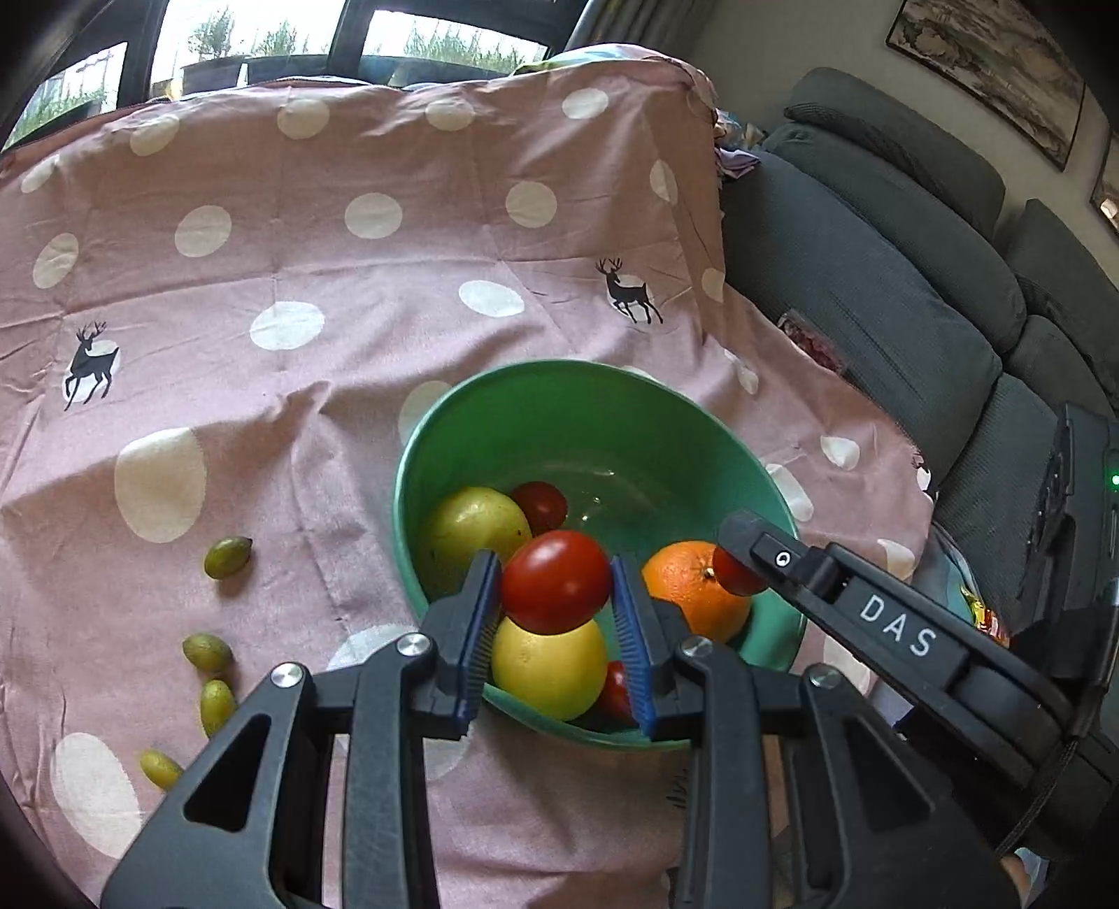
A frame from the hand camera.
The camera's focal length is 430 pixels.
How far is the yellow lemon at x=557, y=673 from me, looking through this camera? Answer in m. Close to 0.154 metres.
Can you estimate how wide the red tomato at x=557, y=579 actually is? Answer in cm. My estimate is 3.1 centimetres.
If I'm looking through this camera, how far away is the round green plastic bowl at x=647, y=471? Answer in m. Depth: 0.277 metres.
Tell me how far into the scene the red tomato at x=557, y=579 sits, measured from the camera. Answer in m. About 0.107 metres.
